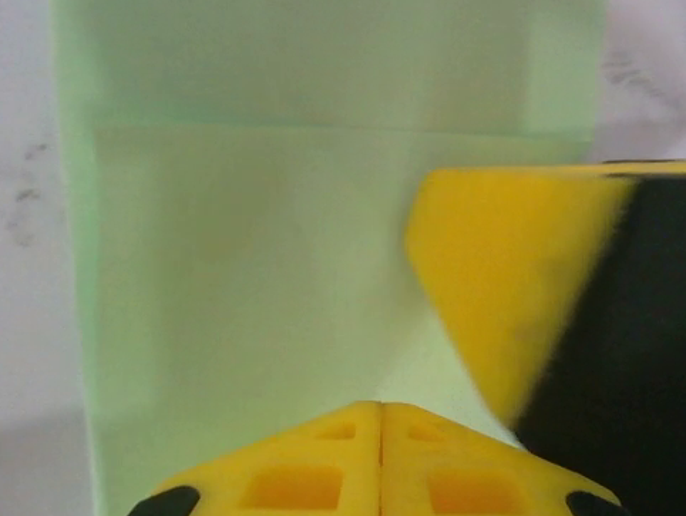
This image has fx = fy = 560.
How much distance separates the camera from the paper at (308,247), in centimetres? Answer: 9.0 cm.
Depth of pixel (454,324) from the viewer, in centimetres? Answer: 8.1 cm.
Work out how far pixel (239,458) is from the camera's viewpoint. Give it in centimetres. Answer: 7.1 cm.
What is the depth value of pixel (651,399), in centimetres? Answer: 6.0 cm.
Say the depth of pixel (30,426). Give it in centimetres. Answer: 7.6 cm.
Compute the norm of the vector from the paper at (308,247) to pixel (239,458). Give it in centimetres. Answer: 3.4 cm.
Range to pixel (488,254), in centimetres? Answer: 7.6 cm.
